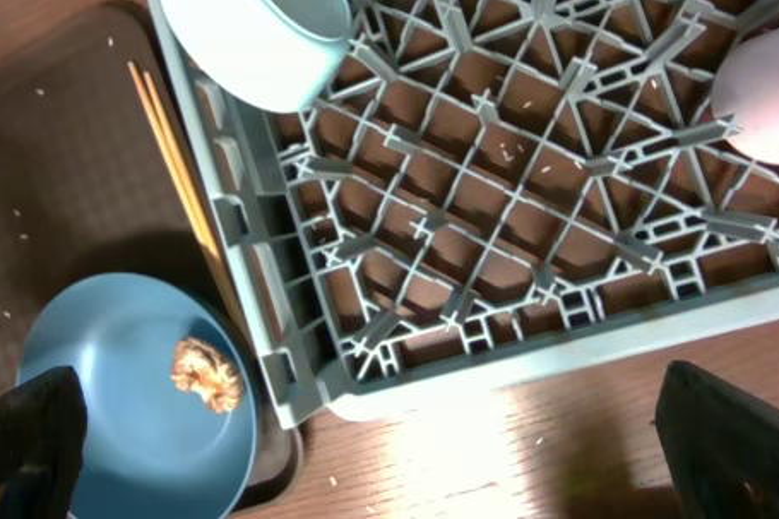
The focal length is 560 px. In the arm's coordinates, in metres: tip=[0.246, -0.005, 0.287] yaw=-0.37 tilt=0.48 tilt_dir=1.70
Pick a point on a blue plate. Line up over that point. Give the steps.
Blue plate: at (168, 451)
Where the gripper would land: (480, 256)
Offset right in the picture ≈ -0.245 m
Offset up in the picture ≈ -0.165 m
Picture right, in the arm's axes = (cos(yaw), sin(yaw)) = (cos(-0.37), sin(-0.37)) = (0.932, -0.362)
Picture up, in the arm's axes = (-sin(yaw), cos(yaw)) = (0.362, 0.932)
Move = offset right × picture right + offset up × picture up = -0.245 × (0.932, -0.362) + (-0.165) × (0.362, 0.932) = (-0.288, -0.065) m
Goal = tip + move = (0.246, -0.005) + (-0.288, -0.065) = (-0.042, -0.070) m
Length of the move = √((-0.288)² + (-0.065)²) = 0.295 m
Lined up before moving (within 0.02 m)? 0.295 ≥ 0.02, so no
